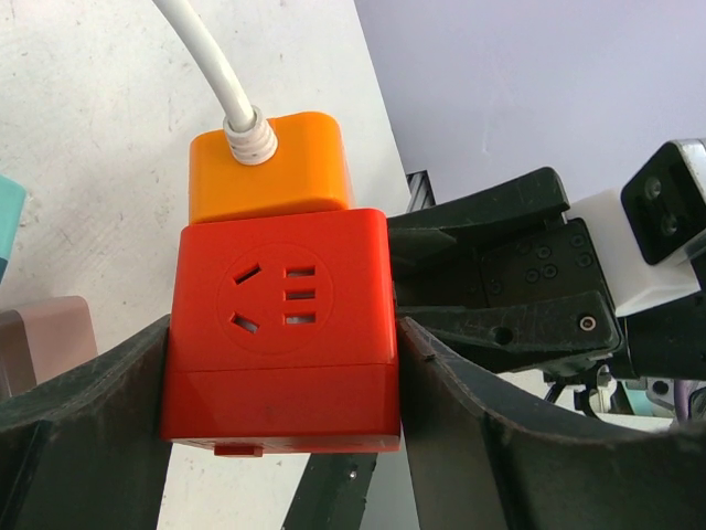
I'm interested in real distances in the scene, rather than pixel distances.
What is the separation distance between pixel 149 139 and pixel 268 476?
25.7 cm

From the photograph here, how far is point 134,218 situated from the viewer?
0.259 m

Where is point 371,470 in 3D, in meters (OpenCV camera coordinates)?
(0.019, 0.226, 0.524)

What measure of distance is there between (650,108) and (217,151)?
674 mm

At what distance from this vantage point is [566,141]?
69.8cm

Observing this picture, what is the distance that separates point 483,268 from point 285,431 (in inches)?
6.49

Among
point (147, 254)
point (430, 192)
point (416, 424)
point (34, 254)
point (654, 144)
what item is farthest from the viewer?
point (430, 192)

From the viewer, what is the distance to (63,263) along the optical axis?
21.8 cm

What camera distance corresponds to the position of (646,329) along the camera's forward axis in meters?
0.264

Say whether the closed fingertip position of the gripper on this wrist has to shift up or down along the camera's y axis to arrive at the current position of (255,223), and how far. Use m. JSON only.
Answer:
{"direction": "up", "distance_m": 0.030}

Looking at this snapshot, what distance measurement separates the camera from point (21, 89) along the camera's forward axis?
8.06 inches

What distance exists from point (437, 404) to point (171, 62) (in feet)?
0.935

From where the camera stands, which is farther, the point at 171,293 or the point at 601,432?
the point at 171,293

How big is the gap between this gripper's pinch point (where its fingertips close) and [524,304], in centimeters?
13.1

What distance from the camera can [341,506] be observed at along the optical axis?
0.452 metres

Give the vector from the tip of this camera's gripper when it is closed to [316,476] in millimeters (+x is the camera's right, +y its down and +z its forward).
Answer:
(-13, 169, 271)

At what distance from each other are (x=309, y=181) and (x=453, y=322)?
106 mm

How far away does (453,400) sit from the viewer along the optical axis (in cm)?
8.6

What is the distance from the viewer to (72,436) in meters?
0.072

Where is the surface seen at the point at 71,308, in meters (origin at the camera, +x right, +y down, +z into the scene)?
(-0.121, 0.019, 0.192)

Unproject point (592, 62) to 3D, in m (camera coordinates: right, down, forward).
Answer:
(0.298, -0.253, 0.626)

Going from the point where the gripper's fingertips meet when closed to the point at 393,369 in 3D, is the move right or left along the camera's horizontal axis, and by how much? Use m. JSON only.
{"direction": "right", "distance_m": 0.029}

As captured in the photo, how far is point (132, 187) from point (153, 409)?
0.610 feet

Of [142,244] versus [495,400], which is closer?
[495,400]

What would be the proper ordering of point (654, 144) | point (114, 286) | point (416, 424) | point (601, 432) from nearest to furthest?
point (601, 432)
point (416, 424)
point (114, 286)
point (654, 144)

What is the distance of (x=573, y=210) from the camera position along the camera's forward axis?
246 mm

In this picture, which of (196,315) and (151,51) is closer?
(196,315)
